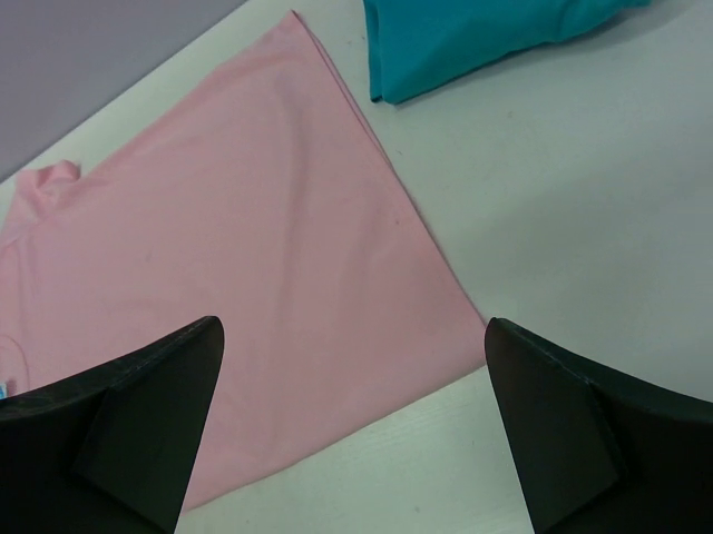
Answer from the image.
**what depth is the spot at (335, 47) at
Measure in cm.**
Around 47.1 centimetres

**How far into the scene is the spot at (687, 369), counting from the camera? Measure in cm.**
Around 27.2 centimetres

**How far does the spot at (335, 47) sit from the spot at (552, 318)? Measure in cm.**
Around 35.5 centimetres

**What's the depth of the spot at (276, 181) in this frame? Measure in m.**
Around 0.451 metres

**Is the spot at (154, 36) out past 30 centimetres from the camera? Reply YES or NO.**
YES

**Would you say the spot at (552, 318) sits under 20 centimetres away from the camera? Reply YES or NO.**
NO

